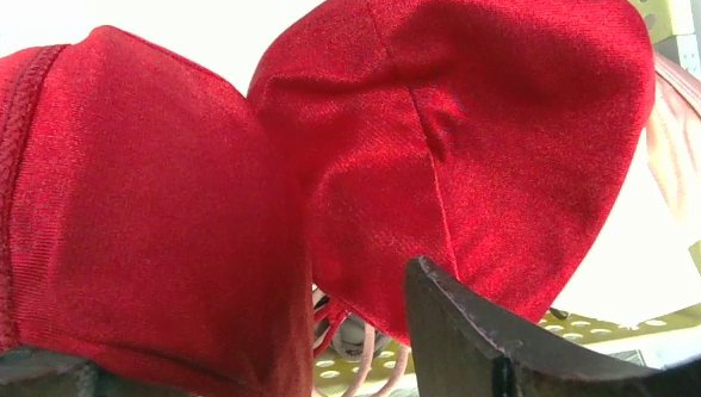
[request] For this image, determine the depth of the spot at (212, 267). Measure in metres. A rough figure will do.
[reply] 0.10 metres
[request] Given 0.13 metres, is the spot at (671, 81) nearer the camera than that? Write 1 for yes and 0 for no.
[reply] 0
